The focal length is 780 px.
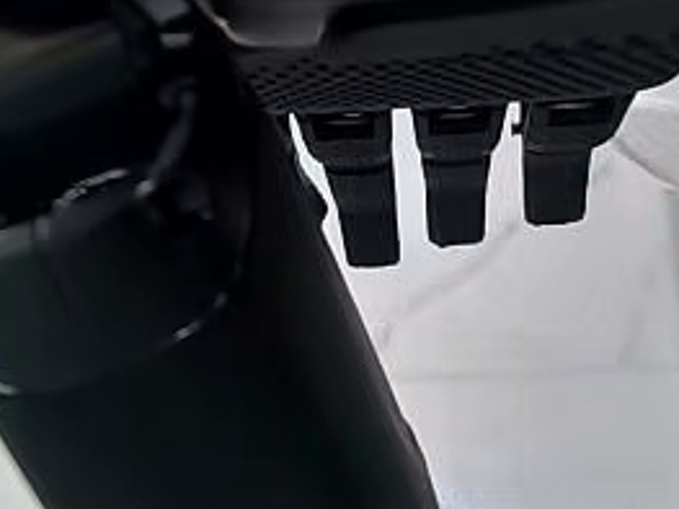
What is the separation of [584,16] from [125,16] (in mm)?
34

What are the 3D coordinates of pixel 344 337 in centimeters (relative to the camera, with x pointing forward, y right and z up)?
(6.9, 0.0, -0.8)

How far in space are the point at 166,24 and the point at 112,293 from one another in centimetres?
2.0

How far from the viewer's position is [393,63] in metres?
0.075

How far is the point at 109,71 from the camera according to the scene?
0.056 m

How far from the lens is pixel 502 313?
2.448 feet

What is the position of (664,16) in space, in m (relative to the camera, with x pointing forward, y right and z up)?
(0.061, 0.025, 0.018)

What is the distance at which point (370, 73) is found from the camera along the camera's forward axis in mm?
77

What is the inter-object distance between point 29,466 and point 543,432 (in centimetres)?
70.2

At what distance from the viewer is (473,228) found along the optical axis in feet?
0.556

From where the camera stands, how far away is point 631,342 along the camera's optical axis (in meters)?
0.708

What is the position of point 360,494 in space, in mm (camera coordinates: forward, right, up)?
(69, 2, -22)

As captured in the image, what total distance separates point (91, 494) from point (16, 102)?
0.032 meters

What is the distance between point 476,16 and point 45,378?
43 millimetres

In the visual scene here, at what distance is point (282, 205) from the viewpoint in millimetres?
65

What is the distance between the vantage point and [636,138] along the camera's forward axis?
0.429m

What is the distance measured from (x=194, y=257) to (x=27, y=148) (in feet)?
0.047

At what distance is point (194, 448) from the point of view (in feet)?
0.207
